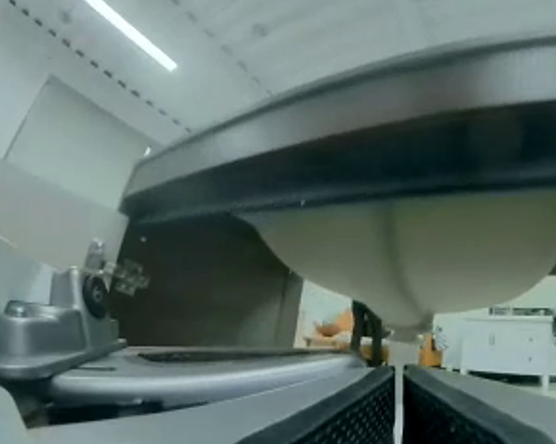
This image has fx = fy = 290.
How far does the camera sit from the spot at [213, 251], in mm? About 588 millimetres
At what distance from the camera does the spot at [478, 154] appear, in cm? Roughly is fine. About 13 centimetres
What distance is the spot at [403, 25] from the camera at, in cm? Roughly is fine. About 180 centimetres
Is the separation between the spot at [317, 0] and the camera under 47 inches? No
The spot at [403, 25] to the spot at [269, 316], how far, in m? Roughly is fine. About 2.24 metres
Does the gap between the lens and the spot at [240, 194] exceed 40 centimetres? No
